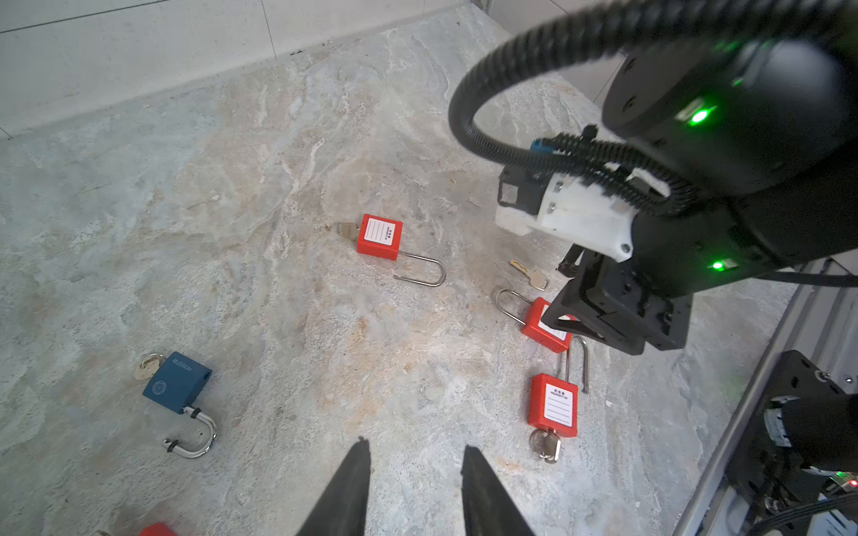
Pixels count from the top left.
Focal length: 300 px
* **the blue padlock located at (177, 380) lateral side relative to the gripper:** left
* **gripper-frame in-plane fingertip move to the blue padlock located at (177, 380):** left: 196 millimetres, down: 93 millimetres
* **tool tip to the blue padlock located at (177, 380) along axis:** 133 millimetres
